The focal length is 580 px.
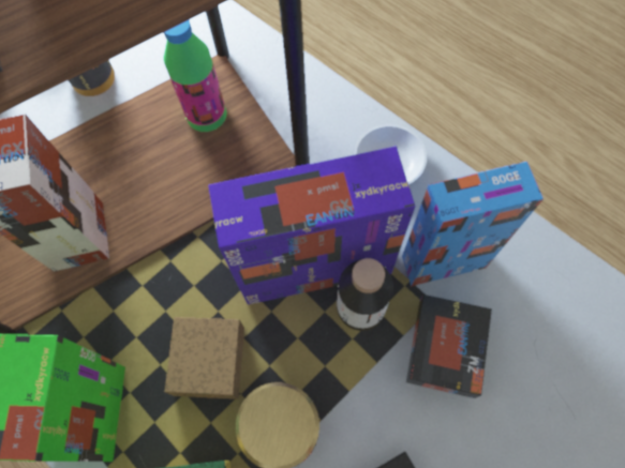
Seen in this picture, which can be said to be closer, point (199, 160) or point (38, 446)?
point (38, 446)

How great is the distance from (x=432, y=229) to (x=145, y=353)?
13.67 inches

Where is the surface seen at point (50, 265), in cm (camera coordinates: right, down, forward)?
(-30.0, 3.6, 65.0)

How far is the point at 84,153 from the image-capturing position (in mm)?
727

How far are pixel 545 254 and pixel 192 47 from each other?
1.510 feet

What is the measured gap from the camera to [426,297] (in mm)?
626

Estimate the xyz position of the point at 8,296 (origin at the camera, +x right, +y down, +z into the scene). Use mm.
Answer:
(-354, 72, 659)

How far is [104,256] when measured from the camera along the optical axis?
0.664m

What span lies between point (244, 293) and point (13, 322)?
274 millimetres

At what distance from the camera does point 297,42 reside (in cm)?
48.9

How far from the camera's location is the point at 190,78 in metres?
0.633

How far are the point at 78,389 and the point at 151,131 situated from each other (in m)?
0.353

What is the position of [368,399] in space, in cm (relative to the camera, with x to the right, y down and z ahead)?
(6.0, 17.9, 61.9)

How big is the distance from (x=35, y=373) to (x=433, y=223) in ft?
1.174

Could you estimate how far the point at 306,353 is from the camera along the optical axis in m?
0.636

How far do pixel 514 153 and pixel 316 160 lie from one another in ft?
3.259

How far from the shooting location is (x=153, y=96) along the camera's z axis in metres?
0.756

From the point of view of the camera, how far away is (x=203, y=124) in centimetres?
71.9

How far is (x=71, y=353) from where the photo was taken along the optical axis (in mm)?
497
